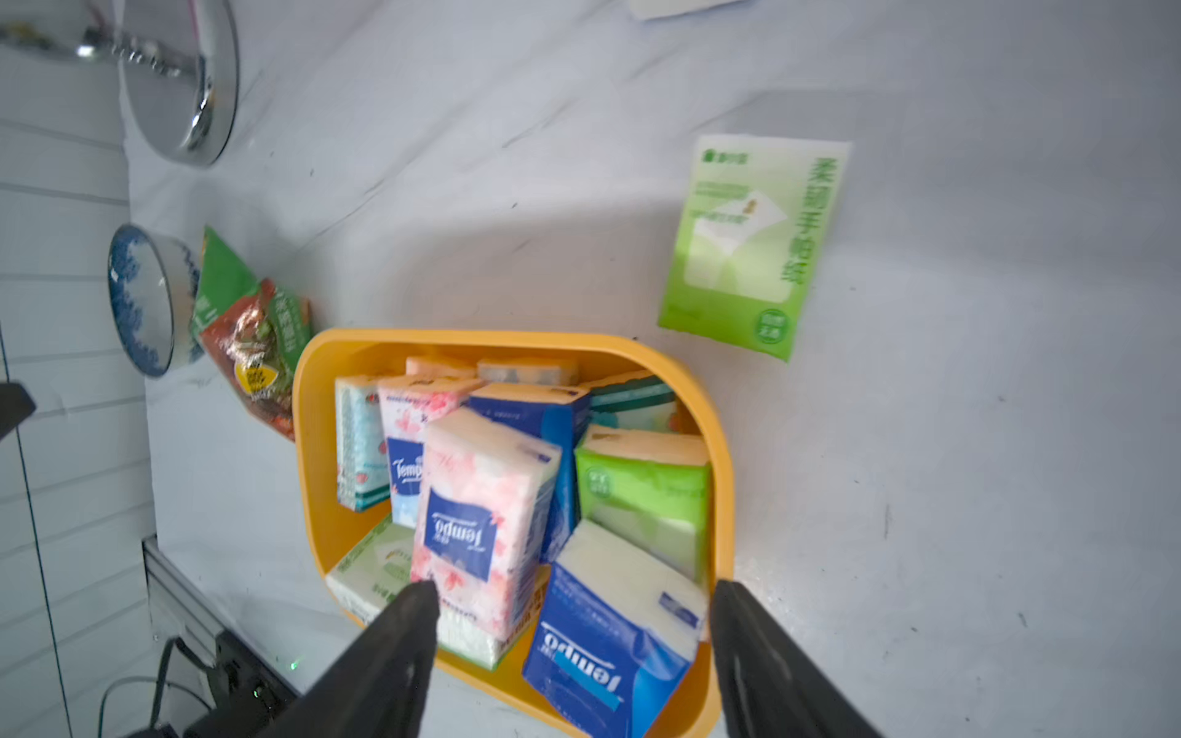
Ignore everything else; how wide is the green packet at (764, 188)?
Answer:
5.2 cm
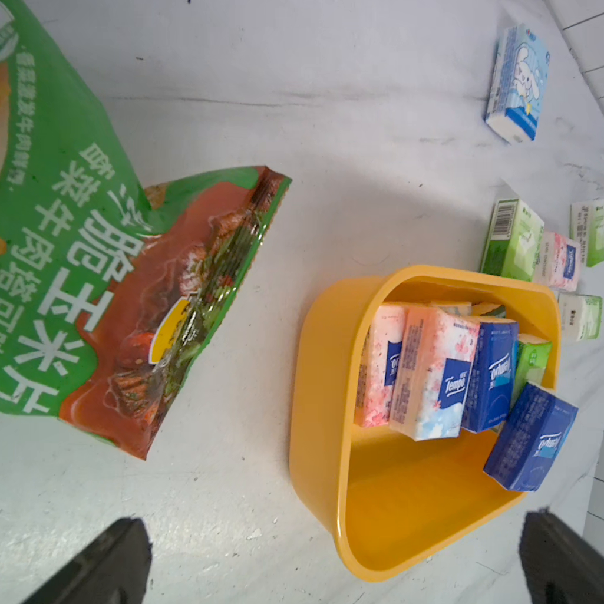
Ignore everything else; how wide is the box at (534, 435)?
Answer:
4.5 cm
